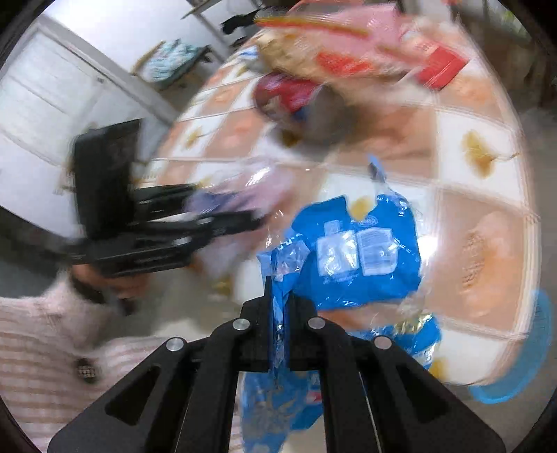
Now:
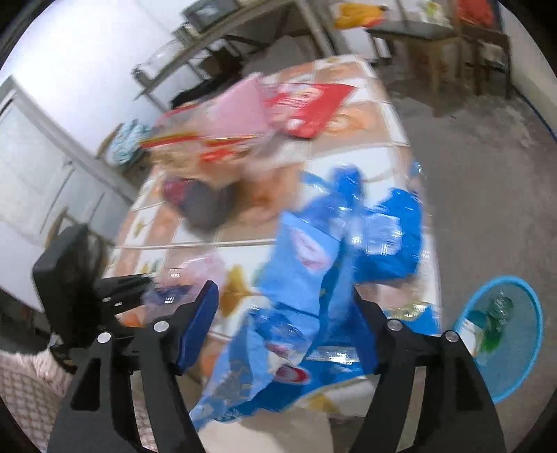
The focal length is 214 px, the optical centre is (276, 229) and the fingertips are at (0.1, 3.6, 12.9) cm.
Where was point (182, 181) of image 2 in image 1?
[299, 83]
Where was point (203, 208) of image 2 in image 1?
[322, 121]
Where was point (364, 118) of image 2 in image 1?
[485, 91]
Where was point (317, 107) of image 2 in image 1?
[441, 61]
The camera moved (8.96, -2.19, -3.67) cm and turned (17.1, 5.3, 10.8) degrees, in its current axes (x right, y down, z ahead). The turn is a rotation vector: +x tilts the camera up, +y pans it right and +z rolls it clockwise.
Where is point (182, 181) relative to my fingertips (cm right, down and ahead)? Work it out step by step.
In image 1: (299, 83)
Lens distortion: too large to triangulate
Depth by eye ~ 20.8 cm
Right of the camera ~ -10.0 cm
Down from the camera ~ -5.1 cm
Offset = (right, down, depth) - fingertips = (-10.0, -5.1, 20.8) - (0.1, 3.6, 12.9) = (-10.1, -8.7, 7.9) cm
Between the fingers? no
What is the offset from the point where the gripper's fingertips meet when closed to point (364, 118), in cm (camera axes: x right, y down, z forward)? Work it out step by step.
In image 1: (485, 91)
Lens distortion: too large to triangulate
Depth by eye ~ 21.1 cm
Right of the camera ~ 10.4 cm
Down from the camera ~ -13.1 cm
Offset = (right, down, depth) - fingertips = (10.4, -13.1, 21.1) - (0.1, 3.6, 12.9) = (10.3, -16.7, 8.2) cm
Between the fingers? no
